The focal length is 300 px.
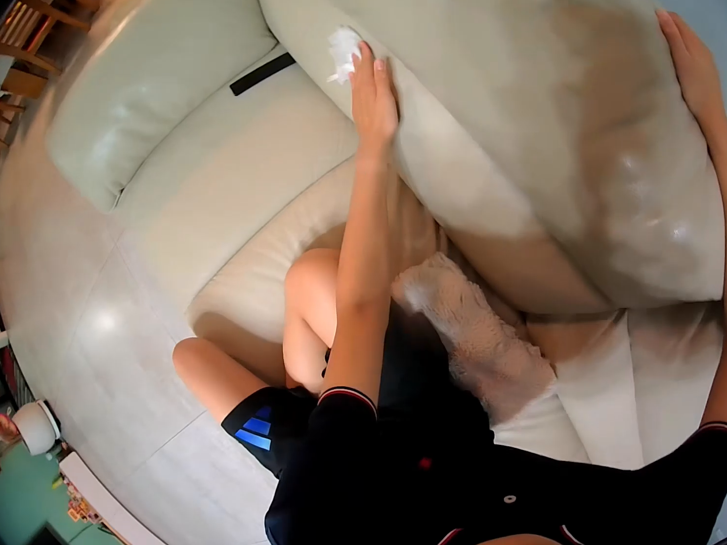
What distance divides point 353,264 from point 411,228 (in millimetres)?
202

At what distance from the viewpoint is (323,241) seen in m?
0.55

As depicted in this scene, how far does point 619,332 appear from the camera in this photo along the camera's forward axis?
1.224 feet

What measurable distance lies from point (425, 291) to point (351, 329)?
0.17m

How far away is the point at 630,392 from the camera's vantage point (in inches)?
14.42

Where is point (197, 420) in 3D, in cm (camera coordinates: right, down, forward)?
(-73.2, 63.1, 104.7)

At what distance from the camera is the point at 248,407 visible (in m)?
0.48

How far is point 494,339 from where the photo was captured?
48.2 centimetres

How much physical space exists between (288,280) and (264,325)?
0.12 metres

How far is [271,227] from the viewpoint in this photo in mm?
559

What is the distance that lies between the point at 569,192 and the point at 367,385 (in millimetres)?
312

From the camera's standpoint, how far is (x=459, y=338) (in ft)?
1.64

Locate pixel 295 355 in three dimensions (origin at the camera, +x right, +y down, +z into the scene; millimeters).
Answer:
(-124, 148, 518)

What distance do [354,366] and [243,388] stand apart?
0.27 metres

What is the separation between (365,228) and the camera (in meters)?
0.41

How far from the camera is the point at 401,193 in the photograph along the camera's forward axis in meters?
0.55

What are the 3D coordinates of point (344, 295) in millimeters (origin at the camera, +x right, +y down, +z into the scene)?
(-25, 30, 399)
